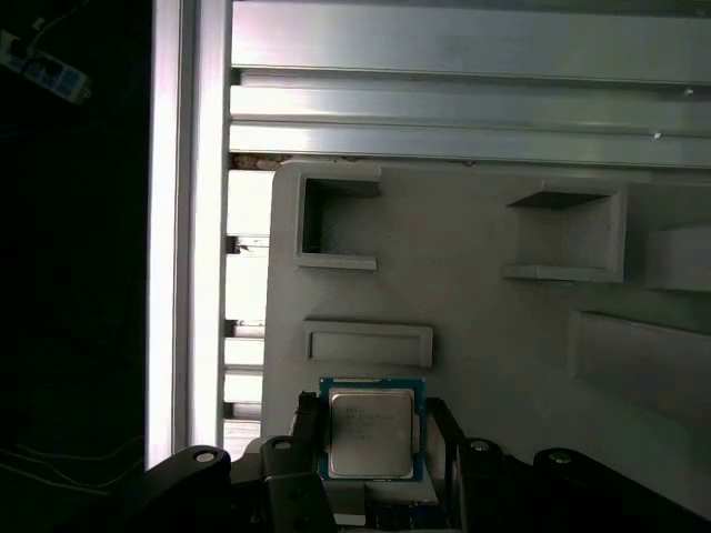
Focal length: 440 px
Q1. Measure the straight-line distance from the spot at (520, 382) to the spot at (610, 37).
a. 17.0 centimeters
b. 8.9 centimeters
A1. a

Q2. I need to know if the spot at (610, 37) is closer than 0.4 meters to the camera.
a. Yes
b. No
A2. a

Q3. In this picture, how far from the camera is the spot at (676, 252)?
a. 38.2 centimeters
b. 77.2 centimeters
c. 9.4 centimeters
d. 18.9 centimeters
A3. d

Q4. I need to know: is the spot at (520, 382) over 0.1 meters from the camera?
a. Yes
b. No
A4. a

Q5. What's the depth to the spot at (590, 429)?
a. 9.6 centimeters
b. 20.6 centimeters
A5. b

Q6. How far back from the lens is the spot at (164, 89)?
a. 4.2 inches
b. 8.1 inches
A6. b

